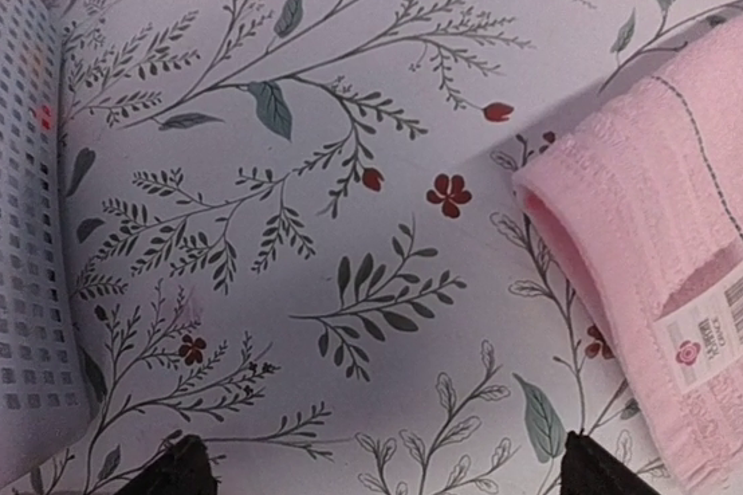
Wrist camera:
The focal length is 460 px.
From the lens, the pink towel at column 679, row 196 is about 5.3in away.
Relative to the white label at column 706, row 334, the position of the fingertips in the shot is lower.
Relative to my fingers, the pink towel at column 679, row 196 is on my right.
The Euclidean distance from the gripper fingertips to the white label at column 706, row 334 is 4.5in.
